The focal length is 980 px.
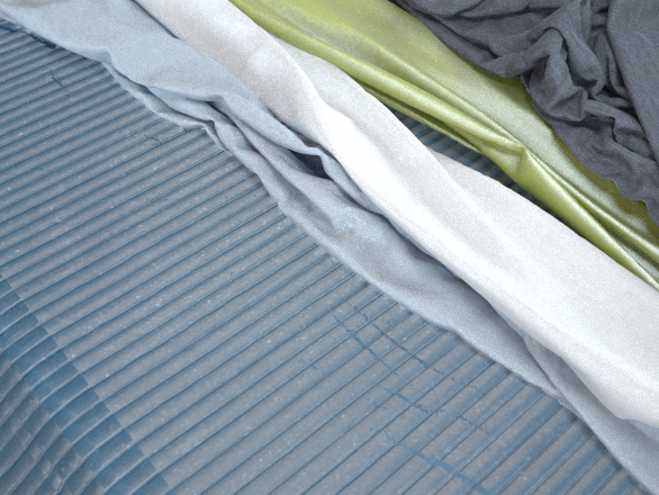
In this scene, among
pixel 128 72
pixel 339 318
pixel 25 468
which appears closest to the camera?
pixel 25 468

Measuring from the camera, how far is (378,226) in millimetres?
1529

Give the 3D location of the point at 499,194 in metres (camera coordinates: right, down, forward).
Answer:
(0.27, -0.08, 1.57)

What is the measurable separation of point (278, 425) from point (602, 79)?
786 millimetres

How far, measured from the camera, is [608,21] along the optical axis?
5.47 ft

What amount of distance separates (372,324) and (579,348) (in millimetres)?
299

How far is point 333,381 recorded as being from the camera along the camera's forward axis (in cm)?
138

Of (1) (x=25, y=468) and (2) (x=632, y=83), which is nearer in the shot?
(1) (x=25, y=468)

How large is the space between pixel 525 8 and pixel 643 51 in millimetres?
239

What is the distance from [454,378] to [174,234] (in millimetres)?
482

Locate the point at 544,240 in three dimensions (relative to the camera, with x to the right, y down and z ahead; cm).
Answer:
(33, -1, 150)

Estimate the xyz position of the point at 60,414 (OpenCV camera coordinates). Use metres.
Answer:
(-0.35, 0.21, 1.35)

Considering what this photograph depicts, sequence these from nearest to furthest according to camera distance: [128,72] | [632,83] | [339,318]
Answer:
1. [339,318]
2. [632,83]
3. [128,72]

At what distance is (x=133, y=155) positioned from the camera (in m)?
1.67

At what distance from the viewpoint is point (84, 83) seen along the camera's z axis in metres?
1.79

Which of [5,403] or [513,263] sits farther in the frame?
[513,263]

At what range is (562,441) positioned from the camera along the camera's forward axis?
133cm

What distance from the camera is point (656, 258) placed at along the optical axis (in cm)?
148

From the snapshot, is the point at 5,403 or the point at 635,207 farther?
the point at 635,207

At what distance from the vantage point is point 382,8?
187cm

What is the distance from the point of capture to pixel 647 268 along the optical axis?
4.92ft

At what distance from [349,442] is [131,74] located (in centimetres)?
79

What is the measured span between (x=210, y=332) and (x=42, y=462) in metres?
0.27
